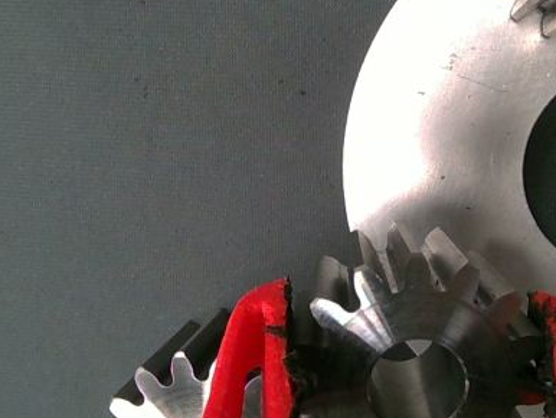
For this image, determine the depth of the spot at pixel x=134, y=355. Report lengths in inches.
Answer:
6.6 in
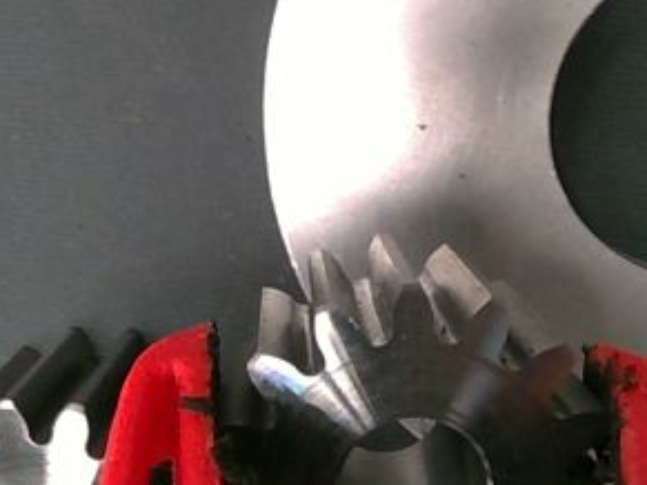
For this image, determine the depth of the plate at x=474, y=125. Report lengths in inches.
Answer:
5.2 in
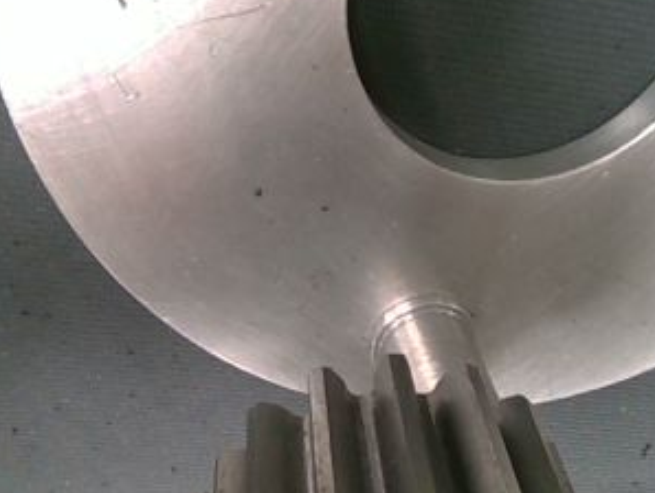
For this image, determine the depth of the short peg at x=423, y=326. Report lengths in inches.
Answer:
5.1 in
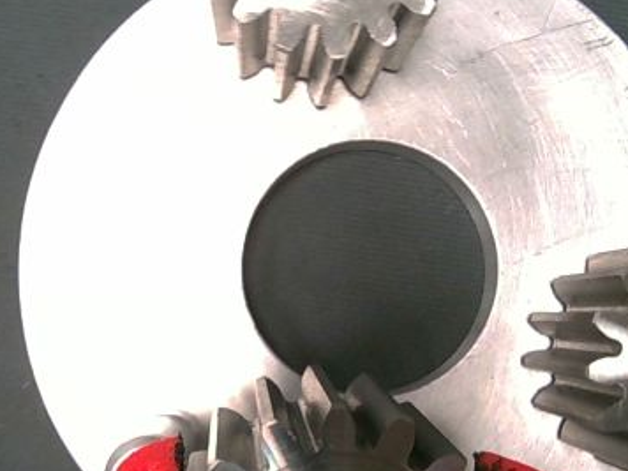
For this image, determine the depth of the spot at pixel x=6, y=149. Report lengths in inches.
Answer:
5.6 in
